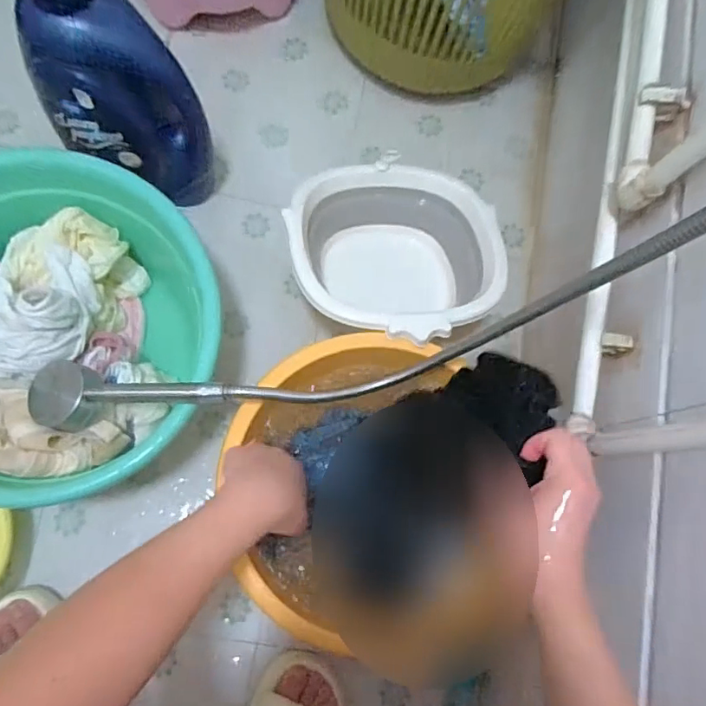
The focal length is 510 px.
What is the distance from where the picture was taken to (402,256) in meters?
0.752

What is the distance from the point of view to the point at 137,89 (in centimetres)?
59.8

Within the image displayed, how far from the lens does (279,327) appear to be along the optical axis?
2.440 ft

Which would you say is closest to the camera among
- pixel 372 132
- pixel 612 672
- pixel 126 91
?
pixel 612 672

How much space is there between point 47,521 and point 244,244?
46.0 centimetres

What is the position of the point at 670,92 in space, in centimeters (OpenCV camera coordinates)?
(29.6, -23.8, 54.2)

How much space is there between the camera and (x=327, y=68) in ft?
2.824

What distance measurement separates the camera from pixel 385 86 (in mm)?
859

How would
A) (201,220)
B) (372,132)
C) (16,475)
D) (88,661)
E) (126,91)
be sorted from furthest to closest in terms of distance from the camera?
(372,132), (201,220), (126,91), (16,475), (88,661)

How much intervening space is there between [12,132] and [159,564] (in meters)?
0.746

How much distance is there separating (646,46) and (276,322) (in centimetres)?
50.2

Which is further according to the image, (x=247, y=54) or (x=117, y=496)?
(x=247, y=54)

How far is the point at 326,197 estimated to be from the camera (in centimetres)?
71.8

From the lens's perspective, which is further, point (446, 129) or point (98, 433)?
point (446, 129)

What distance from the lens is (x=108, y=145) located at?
2.119 feet

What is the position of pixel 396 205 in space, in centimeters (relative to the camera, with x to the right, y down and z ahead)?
(5.6, -19.3, 74.3)

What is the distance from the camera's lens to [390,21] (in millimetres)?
811

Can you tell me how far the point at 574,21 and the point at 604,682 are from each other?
93.2 cm

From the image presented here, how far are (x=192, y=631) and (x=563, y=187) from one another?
2.665 ft

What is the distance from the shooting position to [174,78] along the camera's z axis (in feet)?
2.019

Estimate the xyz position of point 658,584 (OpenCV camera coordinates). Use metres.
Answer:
(0.242, 0.185, 0.396)

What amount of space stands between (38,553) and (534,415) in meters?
0.624

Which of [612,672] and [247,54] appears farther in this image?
[247,54]
